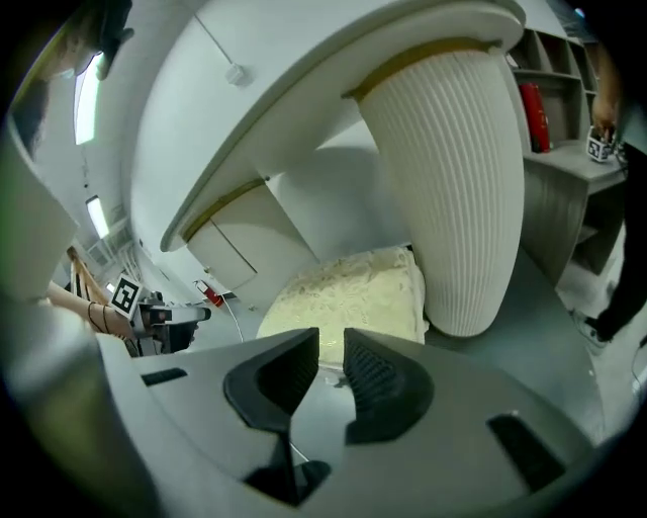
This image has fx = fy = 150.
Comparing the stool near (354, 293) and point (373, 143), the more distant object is point (373, 143).
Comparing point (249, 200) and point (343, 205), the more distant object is point (343, 205).
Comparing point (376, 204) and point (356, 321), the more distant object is point (376, 204).
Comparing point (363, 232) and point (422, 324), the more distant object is point (363, 232).
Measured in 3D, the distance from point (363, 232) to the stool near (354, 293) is 57.5 cm.
